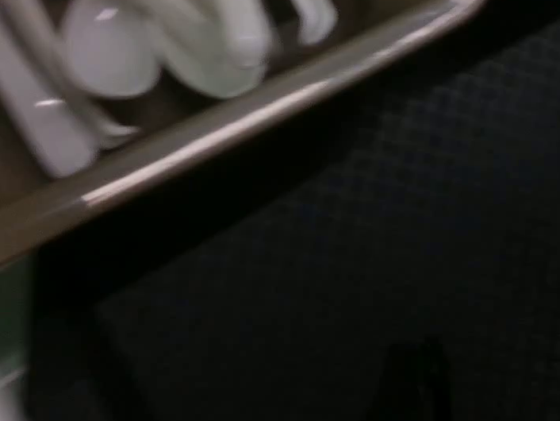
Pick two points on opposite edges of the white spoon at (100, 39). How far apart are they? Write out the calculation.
Physical size ≈ 3.5 cm
Edges: (65, 51), (145, 25)
Size in pixels = √((145 - 65)² + (51 - 25)²) = 84 px
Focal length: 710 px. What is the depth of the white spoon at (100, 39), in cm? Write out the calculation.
Distance from the camera = focal length · physical size / size in pixels = 710 · 3.5 / 84 = 29.6 cm
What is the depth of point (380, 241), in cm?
34.2
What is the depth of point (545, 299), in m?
0.360
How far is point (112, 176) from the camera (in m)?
0.232
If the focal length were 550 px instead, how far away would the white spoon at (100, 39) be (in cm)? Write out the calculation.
Distance from the camera = focal length · physical size / size in pixels = 550 · 3.5 / 84 = 22.9 cm
